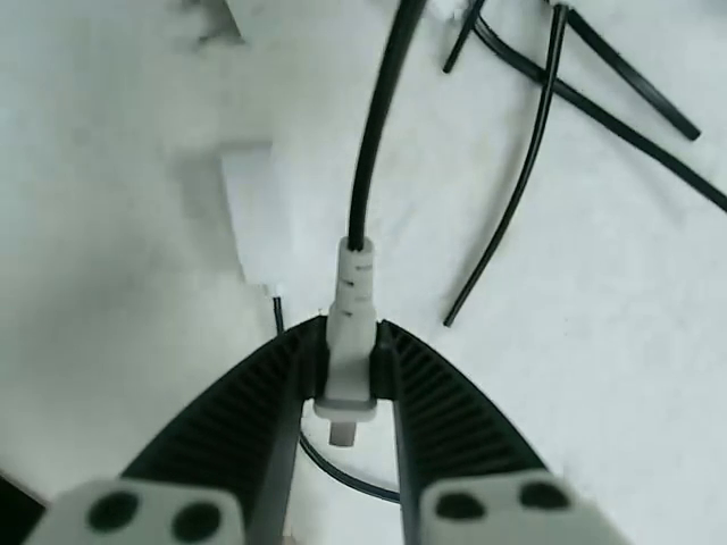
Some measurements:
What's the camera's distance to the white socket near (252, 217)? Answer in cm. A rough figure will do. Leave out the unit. 18
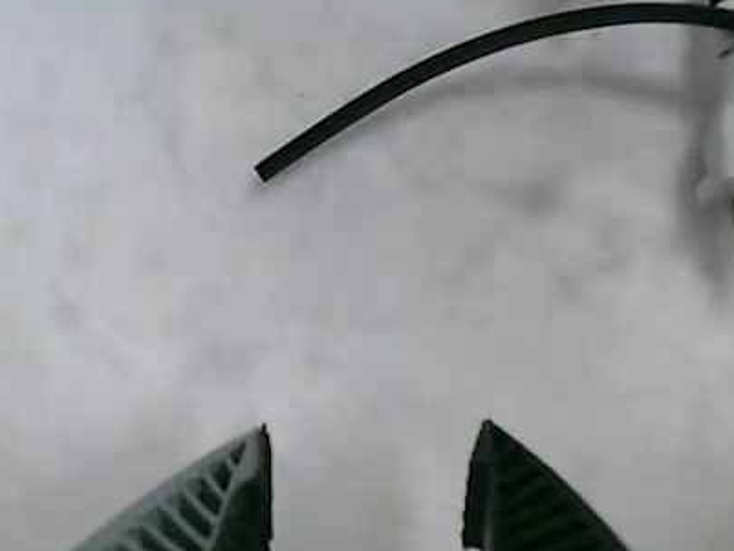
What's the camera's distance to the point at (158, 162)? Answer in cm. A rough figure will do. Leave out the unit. 17
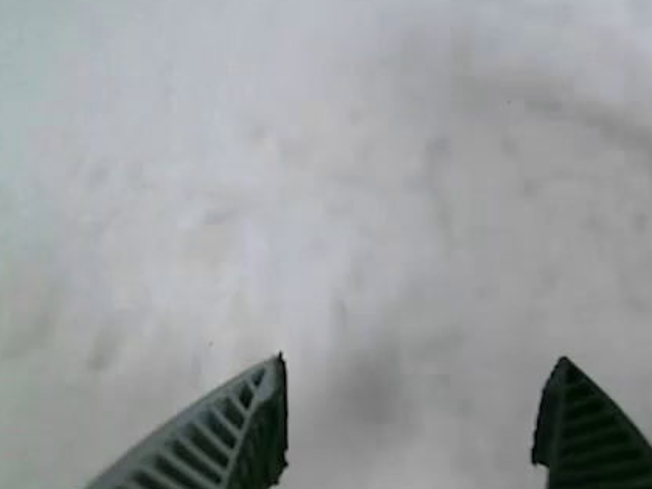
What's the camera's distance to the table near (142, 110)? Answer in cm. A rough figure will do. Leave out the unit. 25
